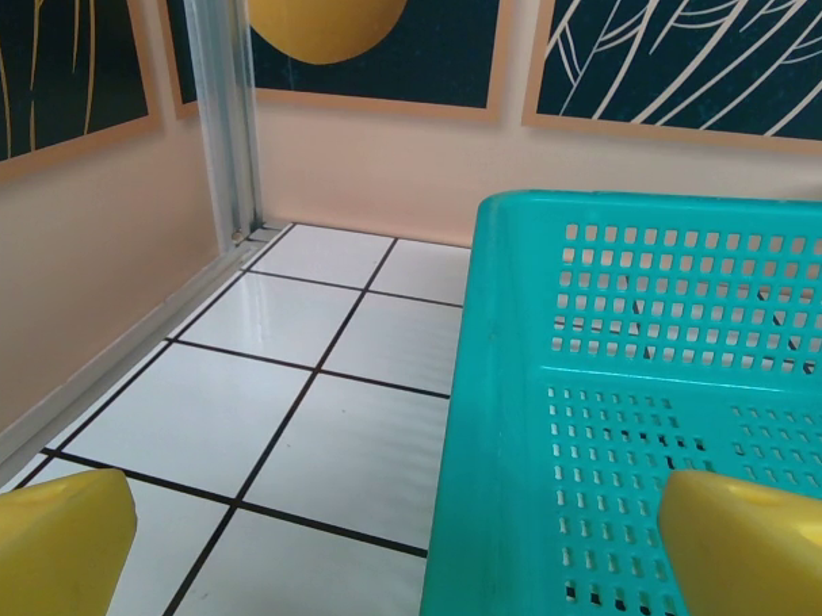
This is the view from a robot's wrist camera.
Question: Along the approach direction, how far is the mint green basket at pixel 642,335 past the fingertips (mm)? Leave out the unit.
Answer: 203

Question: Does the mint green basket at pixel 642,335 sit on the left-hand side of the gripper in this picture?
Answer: nope

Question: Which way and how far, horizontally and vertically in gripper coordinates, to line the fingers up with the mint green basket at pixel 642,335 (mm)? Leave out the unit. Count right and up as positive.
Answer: 146, -85

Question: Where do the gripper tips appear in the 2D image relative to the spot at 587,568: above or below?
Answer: above

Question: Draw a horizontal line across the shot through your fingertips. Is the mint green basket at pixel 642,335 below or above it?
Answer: above

